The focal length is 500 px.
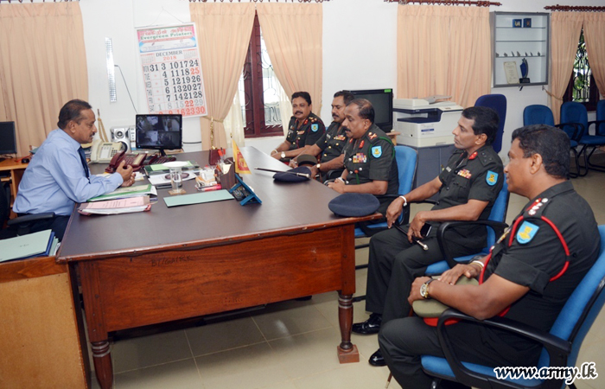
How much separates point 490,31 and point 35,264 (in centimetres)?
634

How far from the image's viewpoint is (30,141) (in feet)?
16.6

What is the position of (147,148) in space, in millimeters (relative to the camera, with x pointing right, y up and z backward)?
(-1434, 427, -4637)

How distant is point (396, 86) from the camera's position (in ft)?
20.7

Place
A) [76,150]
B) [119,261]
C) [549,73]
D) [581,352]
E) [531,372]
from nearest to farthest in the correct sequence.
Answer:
[531,372] < [119,261] < [581,352] < [76,150] < [549,73]

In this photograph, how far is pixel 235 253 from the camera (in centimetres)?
222

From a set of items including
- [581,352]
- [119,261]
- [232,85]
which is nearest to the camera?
[119,261]

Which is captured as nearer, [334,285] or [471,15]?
[334,285]

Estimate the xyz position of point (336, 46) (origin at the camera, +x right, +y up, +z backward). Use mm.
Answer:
(404, 1755, -5941)

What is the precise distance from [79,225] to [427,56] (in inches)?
200

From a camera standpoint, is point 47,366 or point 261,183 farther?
point 261,183

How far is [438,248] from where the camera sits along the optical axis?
8.54 ft

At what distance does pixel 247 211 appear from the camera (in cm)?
250

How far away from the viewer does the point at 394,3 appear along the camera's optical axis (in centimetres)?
607

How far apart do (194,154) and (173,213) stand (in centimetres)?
216

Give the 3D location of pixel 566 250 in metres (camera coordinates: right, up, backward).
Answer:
(0.81, -0.17, -1.54)

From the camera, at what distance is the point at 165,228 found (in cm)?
227

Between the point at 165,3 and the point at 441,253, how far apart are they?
4104mm

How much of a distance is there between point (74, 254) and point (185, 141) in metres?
3.74

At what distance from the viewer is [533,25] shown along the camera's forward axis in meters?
6.94

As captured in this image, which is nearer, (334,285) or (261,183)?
(334,285)

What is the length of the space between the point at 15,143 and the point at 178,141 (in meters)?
1.67

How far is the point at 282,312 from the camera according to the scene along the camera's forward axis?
10.2ft
